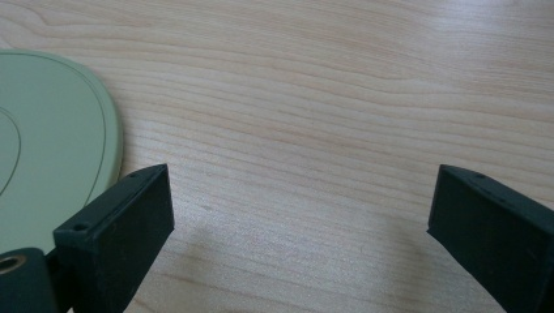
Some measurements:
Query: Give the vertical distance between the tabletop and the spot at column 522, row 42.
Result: 0 mm
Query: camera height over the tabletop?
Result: 109 mm
